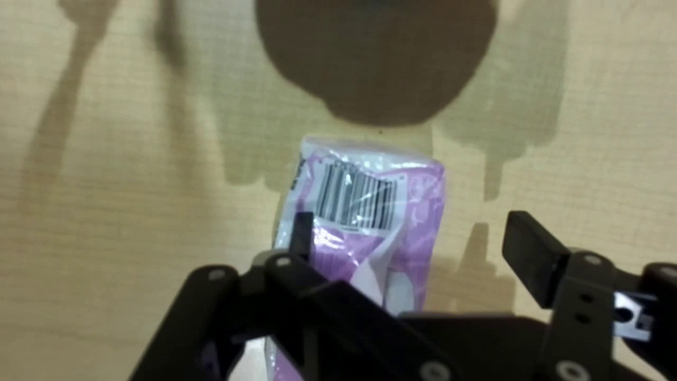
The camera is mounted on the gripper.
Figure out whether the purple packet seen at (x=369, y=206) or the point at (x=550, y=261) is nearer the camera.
The point at (x=550, y=261) sits closer.

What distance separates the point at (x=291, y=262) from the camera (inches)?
4.6 in, roughly.

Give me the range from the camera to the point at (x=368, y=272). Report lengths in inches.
The depth is 5.9 in.

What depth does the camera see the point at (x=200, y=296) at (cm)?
The depth is 10.0 cm.

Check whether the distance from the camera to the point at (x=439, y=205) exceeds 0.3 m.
No

